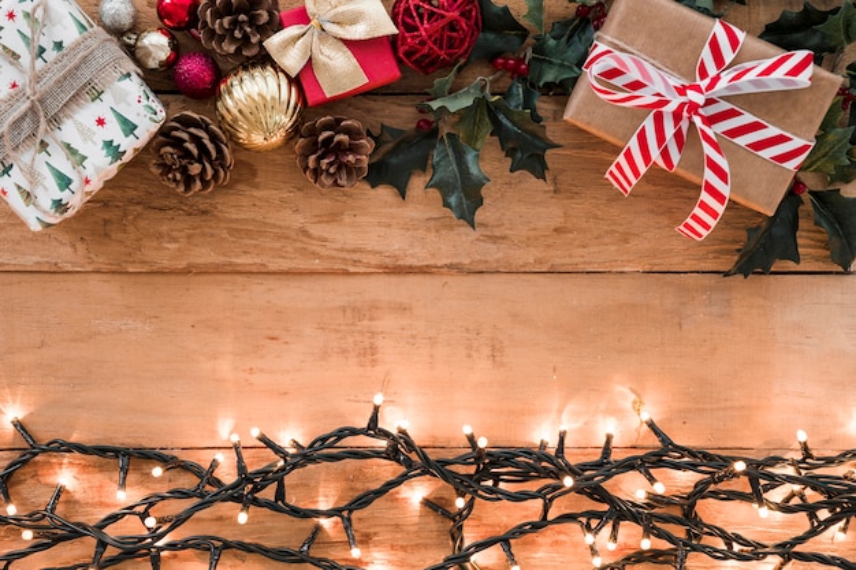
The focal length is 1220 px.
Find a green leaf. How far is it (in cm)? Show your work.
Pixel: (458, 177)
Edge pixels: (446, 133), (473, 228)
Size in pixels = sqrt((473 - 446)^2 + (228 - 133)^2) = 99 px
Real size ≈ 7.2 cm
Distance from the camera = focal length * real size / size in pixels = 1220 * 7.2 / 99 = 88.7 cm
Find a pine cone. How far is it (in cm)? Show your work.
Pixel: (192, 153)
Edge pixels: (167, 122), (216, 185)
Size in pixels = sqrt((216 - 167)^2 + (185 - 122)^2) = 80 px
Real size ≈ 5.6 cm
Distance from the camera = focal length * real size / size in pixels = 1220 * 5.6 / 80 = 85.4 cm
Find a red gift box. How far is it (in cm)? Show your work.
Pixel: (361, 51)
Edge pixels: (282, 25), (399, 75)
Size in pixels = sqrt((399 - 282)^2 + (75 - 25)^2) = 127 px
Real size ≈ 9.0 cm
Distance from the camera = focal length * real size / size in pixels = 1220 * 9.0 / 127 = 86.5 cm
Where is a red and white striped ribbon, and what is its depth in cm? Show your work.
Pixel: (702, 112)
Edge pixels: (592, 88), (811, 142)
Size in pixels = sqrt((811 - 592)^2 + (142 - 88)^2) = 226 px
Real size ≈ 15.5 cm
Distance from the camera = focal length * real size / size in pixels = 1220 * 15.5 / 226 = 83.7 cm
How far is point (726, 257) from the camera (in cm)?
90.9
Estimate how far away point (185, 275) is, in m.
0.91
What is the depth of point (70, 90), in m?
0.82
